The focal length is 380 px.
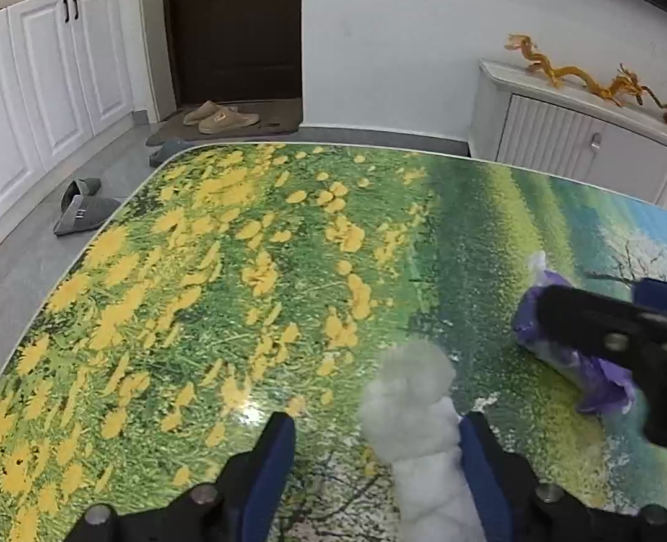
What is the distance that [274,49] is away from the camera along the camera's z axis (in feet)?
5.70

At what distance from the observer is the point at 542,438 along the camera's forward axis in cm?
12.4

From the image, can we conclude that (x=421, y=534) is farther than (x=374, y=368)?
No

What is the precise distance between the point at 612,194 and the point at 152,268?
366 mm

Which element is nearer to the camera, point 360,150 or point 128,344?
point 128,344

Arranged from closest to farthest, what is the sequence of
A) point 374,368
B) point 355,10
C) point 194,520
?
point 194,520 < point 374,368 < point 355,10

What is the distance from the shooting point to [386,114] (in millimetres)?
1286

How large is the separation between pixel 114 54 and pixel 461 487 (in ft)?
7.42

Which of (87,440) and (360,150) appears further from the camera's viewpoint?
(360,150)

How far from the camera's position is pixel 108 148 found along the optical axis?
5.524 feet

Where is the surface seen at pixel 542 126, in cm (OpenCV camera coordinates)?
(55.1, -41.6, 87.2)

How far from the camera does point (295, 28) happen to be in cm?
164.1

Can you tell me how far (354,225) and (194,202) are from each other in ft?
0.40

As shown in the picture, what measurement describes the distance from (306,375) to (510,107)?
3.238 feet

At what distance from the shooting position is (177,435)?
5.26 inches

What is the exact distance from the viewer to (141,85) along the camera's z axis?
1.75m

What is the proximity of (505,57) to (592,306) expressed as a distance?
1256 mm

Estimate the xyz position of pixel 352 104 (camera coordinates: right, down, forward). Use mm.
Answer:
(53, -608, 1291)

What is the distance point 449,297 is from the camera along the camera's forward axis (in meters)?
0.18

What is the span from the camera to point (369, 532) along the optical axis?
0.10 m

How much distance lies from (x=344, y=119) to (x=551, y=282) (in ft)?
4.34

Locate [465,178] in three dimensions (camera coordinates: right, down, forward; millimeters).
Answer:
(98, -73, 273)

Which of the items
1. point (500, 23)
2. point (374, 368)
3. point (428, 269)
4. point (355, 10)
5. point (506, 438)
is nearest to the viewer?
point (506, 438)
